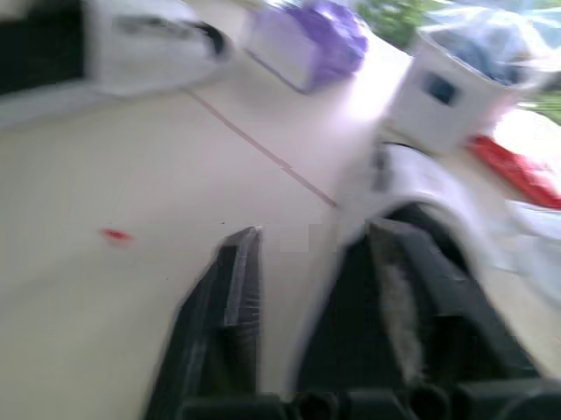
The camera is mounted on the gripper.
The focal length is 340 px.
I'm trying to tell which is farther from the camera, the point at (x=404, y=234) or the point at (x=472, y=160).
That's the point at (x=472, y=160).
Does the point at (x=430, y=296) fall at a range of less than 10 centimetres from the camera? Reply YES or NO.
YES.
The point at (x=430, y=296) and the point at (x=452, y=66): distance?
31 centimetres or so.
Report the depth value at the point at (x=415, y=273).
Maybe 7 centimetres.
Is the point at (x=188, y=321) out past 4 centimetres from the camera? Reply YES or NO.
YES.
